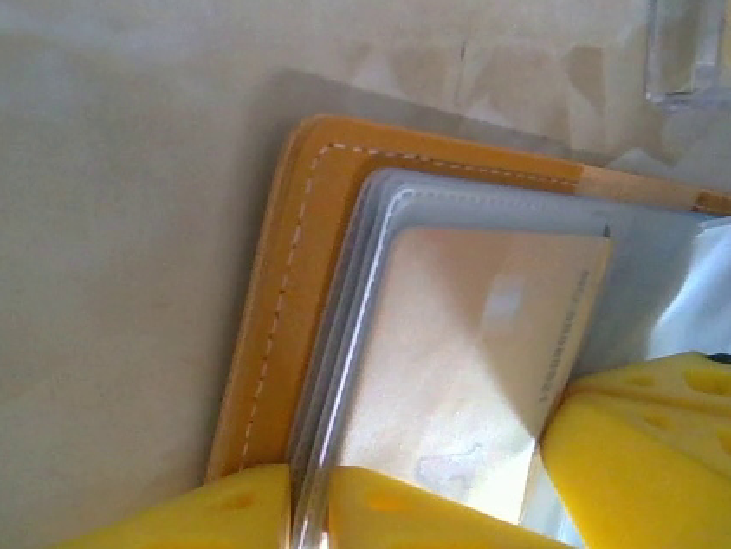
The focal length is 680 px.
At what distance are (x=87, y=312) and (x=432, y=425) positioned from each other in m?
0.055

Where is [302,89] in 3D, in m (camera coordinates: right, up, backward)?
(-0.008, 0.022, -0.080)

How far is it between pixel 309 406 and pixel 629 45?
81 mm

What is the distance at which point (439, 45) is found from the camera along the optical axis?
9.1cm

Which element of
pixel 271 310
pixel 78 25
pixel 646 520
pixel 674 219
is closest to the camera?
pixel 78 25

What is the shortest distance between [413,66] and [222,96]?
0.028 meters

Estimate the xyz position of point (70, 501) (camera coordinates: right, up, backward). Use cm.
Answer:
(-3.6, -2.7, -8.0)

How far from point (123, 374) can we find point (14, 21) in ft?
0.133

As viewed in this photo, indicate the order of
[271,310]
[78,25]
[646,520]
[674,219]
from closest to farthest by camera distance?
[78,25] < [271,310] < [646,520] < [674,219]

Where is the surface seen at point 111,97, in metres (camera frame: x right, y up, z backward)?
(-0.026, 0.018, -0.066)

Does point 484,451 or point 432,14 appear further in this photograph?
point 484,451

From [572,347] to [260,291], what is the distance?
0.066 m

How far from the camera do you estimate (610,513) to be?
116 millimetres

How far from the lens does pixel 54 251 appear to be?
0.223 ft

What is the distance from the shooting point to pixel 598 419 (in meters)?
0.120

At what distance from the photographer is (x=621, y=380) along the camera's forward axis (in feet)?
0.432

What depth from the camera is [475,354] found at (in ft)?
0.350

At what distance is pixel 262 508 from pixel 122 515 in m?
0.022

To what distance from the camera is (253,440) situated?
0.293ft

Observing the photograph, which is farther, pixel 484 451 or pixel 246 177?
pixel 484 451

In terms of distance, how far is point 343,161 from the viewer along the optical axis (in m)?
0.081

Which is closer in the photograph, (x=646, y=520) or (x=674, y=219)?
(x=646, y=520)

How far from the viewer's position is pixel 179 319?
0.265ft
